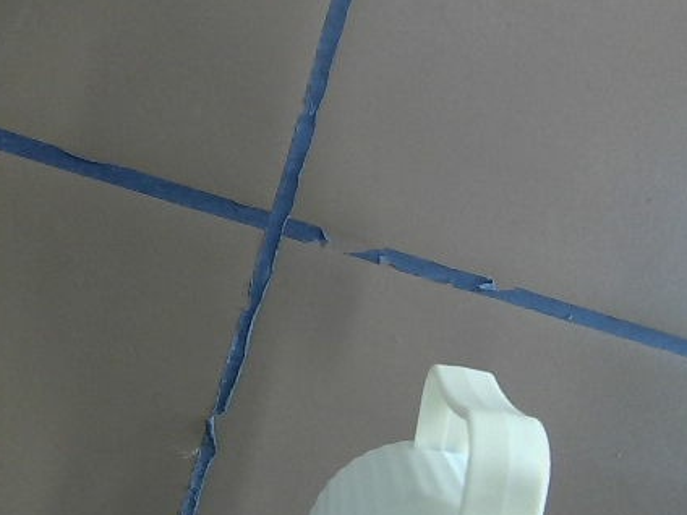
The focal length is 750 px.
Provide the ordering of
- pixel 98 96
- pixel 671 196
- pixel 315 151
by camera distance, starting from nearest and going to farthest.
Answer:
pixel 98 96
pixel 315 151
pixel 671 196

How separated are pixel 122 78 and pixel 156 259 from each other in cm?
8.9

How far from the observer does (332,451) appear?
15.88 inches

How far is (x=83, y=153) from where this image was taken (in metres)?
0.36

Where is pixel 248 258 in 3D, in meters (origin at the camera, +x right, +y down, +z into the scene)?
(-0.048, 0.000, 0.386)

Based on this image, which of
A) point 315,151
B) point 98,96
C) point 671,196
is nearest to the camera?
point 98,96

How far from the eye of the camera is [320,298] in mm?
396

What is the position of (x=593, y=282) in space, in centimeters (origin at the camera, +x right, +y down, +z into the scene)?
(14.3, 1.4, 42.9)

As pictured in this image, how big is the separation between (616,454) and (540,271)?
0.12m

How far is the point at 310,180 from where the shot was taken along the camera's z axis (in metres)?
0.39

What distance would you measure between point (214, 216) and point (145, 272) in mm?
45

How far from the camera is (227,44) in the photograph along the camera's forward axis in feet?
1.23

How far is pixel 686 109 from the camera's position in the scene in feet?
1.42

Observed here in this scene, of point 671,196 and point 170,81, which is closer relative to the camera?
point 170,81

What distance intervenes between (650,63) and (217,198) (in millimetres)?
252

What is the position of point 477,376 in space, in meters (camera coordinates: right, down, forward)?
(0.041, 0.036, 0.227)

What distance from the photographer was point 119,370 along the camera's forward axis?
0.38 meters

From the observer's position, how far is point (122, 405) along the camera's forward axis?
1.240ft

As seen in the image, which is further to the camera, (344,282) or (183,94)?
(344,282)

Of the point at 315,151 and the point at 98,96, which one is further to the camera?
the point at 315,151

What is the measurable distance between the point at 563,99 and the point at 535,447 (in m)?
0.28

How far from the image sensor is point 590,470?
43.8cm

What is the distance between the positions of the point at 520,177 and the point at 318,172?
0.370ft
